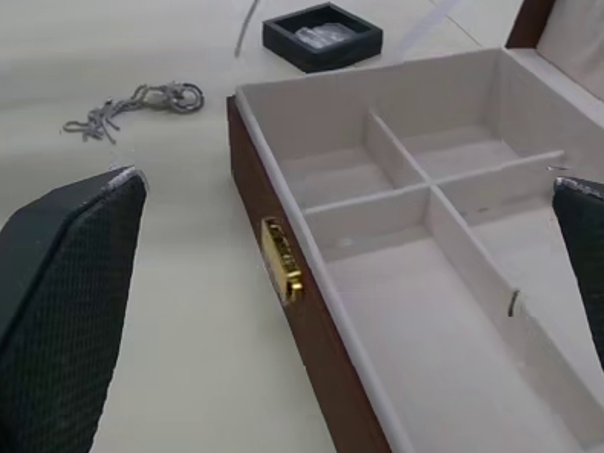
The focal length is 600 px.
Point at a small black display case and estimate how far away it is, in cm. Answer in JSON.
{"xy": [303, 37], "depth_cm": 46.8}
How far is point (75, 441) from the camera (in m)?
0.071
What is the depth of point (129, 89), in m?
0.416
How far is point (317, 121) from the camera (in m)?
0.329
